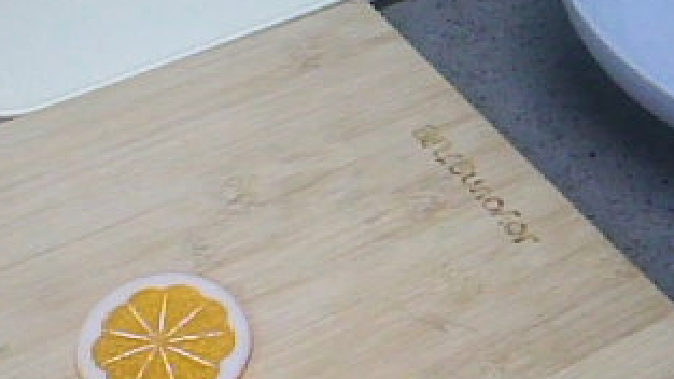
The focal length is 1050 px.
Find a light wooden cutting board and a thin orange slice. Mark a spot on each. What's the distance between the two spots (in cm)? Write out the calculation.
Light wooden cutting board: at (464, 365), depth ≈ 34.3 cm
Thin orange slice: at (166, 337), depth ≈ 34.8 cm
Offset in the image plane ≈ 9.8 cm
Depth offset = 34.8 - 34.3 = 0.5 cm
Distance = √(offset in the image plane² + depth offset²) = √(9.8² + 0.5²) = 9.8 cm
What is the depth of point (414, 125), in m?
0.414
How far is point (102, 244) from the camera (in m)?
0.379
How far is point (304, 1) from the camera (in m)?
0.484
